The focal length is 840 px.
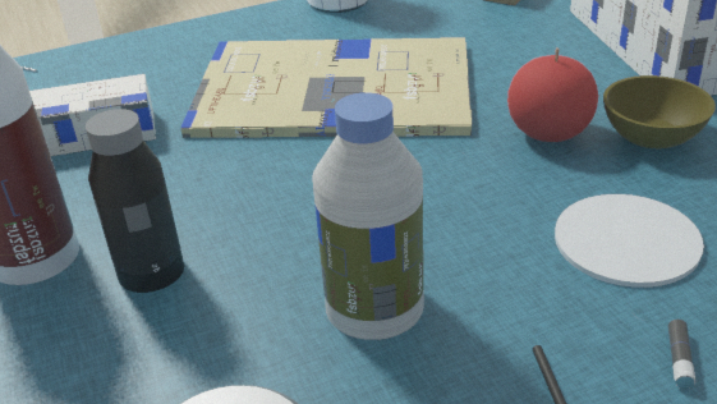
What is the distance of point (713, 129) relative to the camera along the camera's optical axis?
65.9 cm

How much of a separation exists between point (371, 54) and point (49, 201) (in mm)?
345

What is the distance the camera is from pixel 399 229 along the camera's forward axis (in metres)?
0.450

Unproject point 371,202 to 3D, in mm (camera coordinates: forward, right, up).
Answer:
(435, 7, 0)

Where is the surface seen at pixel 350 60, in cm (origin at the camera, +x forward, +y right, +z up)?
(76.7, -0.7, 12.7)

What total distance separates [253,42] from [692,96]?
395mm

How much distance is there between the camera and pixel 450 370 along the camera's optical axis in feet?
1.538

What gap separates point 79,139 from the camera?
0.674 meters

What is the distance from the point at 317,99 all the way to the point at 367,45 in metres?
0.108

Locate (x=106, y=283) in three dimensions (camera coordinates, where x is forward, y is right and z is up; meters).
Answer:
(0.546, -0.163, -0.052)

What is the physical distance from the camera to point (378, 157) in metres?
0.435

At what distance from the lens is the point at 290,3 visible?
35.63 inches

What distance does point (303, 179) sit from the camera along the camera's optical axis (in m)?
0.631

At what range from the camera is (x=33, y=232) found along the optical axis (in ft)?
1.743

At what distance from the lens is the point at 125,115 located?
0.494 metres
